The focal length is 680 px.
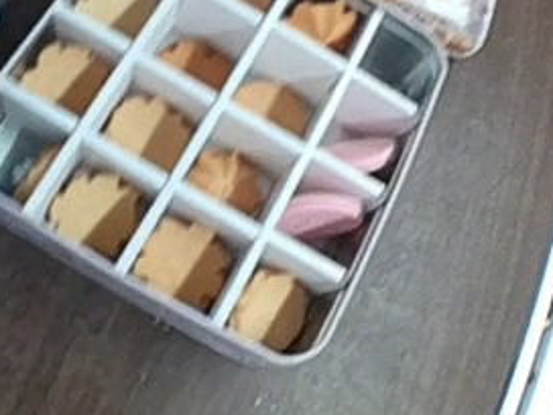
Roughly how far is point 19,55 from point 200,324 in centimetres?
13.9

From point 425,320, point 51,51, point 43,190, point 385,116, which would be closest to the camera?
point 43,190

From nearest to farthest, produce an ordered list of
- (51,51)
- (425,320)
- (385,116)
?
(51,51), (385,116), (425,320)

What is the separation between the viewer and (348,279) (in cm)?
30.7

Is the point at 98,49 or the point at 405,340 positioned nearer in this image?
the point at 98,49

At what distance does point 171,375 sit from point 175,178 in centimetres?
10.0

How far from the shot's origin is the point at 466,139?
0.40 meters

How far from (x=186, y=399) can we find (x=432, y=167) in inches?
7.33

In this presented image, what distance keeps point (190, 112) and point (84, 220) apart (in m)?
0.07

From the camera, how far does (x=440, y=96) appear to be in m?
0.40

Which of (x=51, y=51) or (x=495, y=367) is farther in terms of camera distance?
(x=495, y=367)

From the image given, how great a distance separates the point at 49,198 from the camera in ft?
0.94

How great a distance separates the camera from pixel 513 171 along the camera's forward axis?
40.2 centimetres

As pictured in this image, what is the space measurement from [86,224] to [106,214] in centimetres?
1.0

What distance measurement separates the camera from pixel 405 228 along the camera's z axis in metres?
0.37

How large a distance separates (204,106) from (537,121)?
0.747ft

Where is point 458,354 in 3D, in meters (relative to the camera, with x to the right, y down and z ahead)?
(0.101, 0.082, 0.368)

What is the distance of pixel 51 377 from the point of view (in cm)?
30.7

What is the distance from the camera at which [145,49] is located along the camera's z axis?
0.31 metres

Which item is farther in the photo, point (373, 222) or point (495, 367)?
point (495, 367)

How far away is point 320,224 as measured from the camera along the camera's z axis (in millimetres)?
324

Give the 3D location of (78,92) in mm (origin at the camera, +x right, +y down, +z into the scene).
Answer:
(-96, -55, 318)

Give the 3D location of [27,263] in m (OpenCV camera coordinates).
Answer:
(-0.119, 0.028, 0.315)
